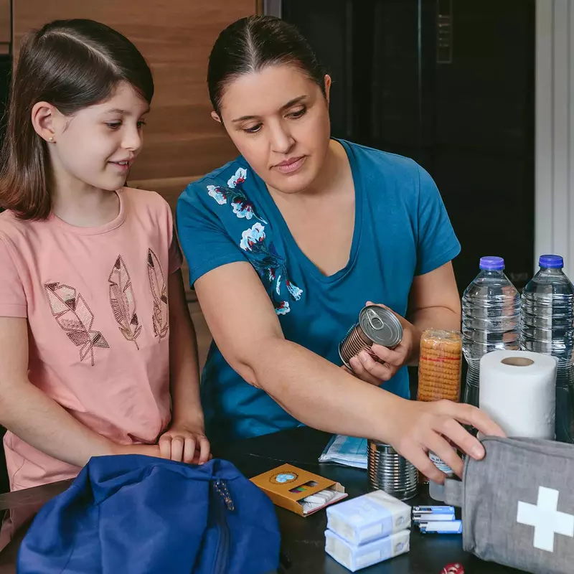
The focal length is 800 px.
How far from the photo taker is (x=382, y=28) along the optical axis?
255 cm

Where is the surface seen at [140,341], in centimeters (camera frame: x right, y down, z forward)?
(-24, 9, 131)

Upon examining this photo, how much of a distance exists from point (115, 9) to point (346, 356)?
4.39 feet

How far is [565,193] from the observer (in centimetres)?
300

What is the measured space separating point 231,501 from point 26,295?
0.50m

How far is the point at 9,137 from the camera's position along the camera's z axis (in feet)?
4.26

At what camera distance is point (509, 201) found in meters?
2.92

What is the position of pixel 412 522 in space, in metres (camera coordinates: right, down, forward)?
(0.15, 0.28, 0.93)

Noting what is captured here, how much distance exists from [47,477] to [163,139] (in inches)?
46.2

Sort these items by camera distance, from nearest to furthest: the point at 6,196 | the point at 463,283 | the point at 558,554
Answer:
the point at 558,554 < the point at 6,196 < the point at 463,283

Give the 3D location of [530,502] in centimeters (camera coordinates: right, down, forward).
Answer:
(25, 22, 83)

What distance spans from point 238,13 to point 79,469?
150cm

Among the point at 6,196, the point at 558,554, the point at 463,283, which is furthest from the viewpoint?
the point at 463,283

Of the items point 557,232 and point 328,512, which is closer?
point 328,512

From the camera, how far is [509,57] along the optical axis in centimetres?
286

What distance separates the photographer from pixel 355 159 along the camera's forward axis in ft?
4.82

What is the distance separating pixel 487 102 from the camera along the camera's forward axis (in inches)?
110

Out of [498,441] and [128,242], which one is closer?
[498,441]

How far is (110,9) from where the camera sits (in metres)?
2.04

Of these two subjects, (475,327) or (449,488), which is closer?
(449,488)

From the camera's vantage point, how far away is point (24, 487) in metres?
1.30

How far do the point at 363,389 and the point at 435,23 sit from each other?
1.88 meters

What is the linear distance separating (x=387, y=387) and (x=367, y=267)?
9.3 inches
